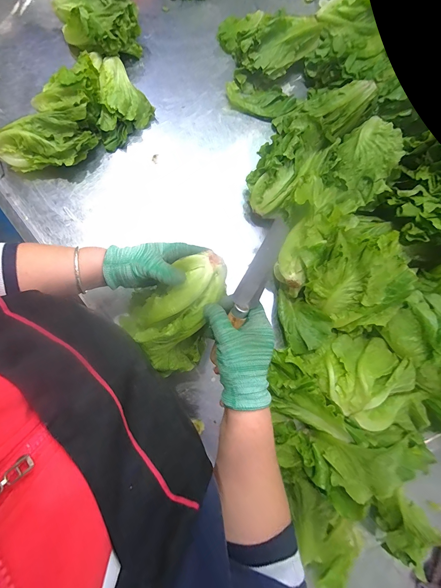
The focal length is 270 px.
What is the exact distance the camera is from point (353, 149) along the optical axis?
1.486 ft

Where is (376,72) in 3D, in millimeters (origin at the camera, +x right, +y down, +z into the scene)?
(282, -416, 486)

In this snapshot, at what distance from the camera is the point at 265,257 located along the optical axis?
0.278m

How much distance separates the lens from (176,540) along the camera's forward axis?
205 mm

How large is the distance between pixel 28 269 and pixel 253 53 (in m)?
0.568

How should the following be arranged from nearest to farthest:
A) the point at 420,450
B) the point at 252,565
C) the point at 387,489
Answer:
the point at 252,565
the point at 387,489
the point at 420,450

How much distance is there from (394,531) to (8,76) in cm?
103.2

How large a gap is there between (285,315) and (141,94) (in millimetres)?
499

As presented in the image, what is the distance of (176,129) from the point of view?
493 millimetres

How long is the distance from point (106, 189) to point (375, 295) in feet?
1.553

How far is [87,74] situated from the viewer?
0.377 metres

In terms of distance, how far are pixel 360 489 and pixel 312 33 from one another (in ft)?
2.443

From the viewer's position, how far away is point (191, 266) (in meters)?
0.333

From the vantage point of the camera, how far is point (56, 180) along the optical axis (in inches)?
17.59

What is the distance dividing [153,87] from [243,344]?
0.546 metres

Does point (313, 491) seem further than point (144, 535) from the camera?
Yes

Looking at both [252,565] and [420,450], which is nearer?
[252,565]

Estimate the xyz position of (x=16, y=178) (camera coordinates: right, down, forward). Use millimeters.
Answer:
(-389, -223, 437)

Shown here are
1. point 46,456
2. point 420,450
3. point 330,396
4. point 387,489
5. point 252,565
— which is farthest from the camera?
point 420,450

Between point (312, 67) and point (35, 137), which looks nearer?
point (35, 137)

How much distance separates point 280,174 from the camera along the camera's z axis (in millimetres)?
432

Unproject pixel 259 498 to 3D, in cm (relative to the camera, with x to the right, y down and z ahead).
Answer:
(3.1, 18.7, 29.5)

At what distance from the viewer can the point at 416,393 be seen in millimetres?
480
